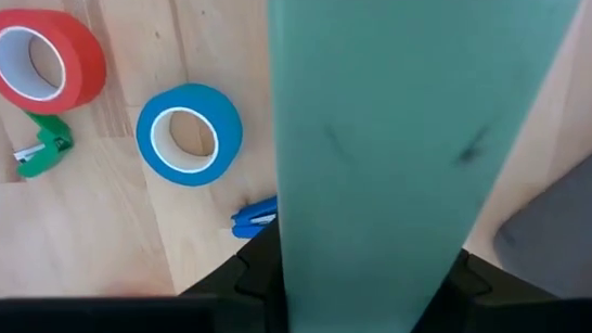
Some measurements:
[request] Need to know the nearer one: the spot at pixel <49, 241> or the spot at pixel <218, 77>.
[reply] spot at pixel <218, 77>
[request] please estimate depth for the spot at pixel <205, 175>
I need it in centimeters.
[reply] 22.2
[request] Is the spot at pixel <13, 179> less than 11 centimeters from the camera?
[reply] no
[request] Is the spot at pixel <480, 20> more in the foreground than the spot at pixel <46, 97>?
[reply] yes
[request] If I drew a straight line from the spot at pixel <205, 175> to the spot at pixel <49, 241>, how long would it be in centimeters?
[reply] 16.7
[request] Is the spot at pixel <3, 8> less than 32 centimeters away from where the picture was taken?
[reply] yes
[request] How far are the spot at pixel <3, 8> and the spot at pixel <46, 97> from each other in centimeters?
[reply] 6.2
